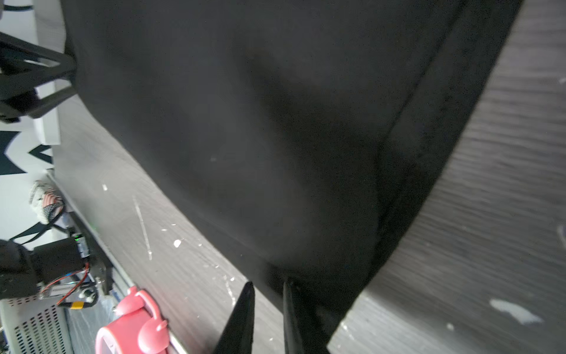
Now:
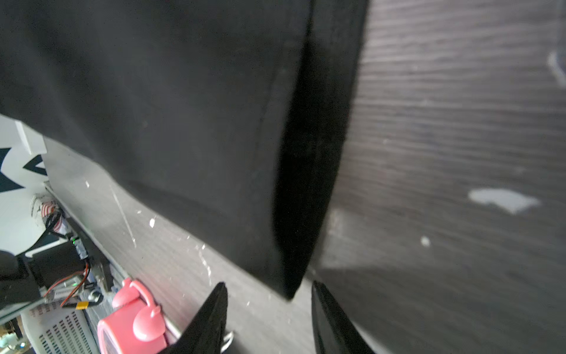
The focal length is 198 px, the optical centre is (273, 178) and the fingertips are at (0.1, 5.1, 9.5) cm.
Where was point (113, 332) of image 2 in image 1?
[117, 341]
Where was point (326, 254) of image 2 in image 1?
[360, 315]
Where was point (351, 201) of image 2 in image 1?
[390, 280]
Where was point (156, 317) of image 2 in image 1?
[162, 331]
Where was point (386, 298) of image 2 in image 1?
out of view
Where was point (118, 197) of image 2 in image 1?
[140, 210]
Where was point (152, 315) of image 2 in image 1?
[158, 329]
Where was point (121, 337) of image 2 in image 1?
[125, 347]
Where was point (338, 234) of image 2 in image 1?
[373, 303]
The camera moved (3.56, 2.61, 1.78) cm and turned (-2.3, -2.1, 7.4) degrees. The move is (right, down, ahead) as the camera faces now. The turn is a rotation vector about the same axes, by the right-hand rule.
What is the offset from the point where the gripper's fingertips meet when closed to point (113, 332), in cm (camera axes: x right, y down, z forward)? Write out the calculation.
Same point in image 1: (117, 341)
Lens distortion: small
Without the rotation = (117, 341) rotated by (2.3, 2.1, -7.4) degrees = (153, 341)
Shift in x = 153 − 113 = 40 px
Pixels from centre = 153 − 273 = -120 px
Depth = (focal length × move right − pixels from centre × move ahead) / shift = (198 × 3.56 − (-120) × 1.78) / 40 = (704.88 − (-213.6)) / 40 = 918.48 / 40 = 23.0 cm
Right of the camera ≈ -18.5 cm
Down from the camera ≈ 16.7 cm
From the fingertips = (right, down, depth) − fingertips = (-18.5, 16.7, 23.0) − (0.1, 5.1, 9.5) = (-18.6, 11.6, 13.5) cm
Between the fingers? no
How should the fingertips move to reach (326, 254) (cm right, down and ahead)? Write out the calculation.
Same point in image 1: (360, 315)
Lens distortion: small
Without the rotation = (360, 315) rotated by (2.3, 2.1, -7.4) degrees = (383, 293)
Shift in x = 383 − 326 = 57 px
Pixels from centre = 383 − 273 = 110 px
Depth = (focal length × move right − pixels from centre × move ahead) / shift = (198 × 3.56 − 110 × 1.78) / 57 = (704.88 − 195.8) / 57 = 509.08 / 57 = 8.9 cm
Right of the camera ≈ 2.4 cm
Down from the camera ≈ 3.2 cm
From the fingertips = (right, down, depth) − fingertips = (2.4, 3.2, 8.9) − (0.1, 5.1, 9.5) = (2.3, -1.9, -0.6) cm
Between the fingers? no
